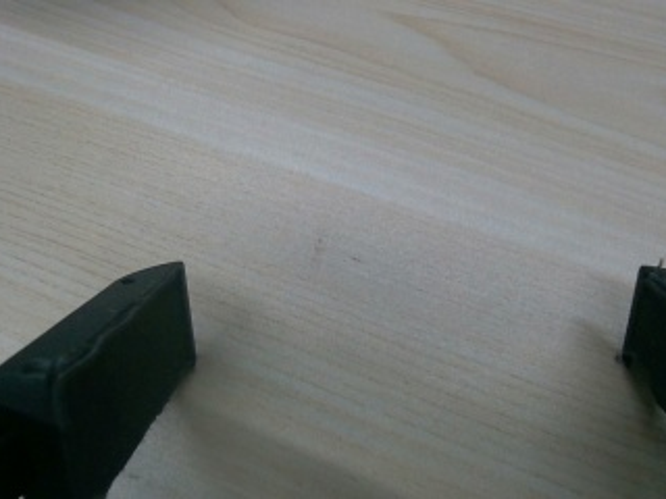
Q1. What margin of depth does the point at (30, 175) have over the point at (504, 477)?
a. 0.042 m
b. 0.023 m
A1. a

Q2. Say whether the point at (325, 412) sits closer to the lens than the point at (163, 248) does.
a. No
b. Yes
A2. b

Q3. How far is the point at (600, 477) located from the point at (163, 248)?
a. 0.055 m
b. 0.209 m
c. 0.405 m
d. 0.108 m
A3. d

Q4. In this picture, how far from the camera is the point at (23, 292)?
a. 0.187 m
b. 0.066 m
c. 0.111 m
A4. c

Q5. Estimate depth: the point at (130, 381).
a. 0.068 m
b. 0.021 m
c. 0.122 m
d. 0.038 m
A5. a

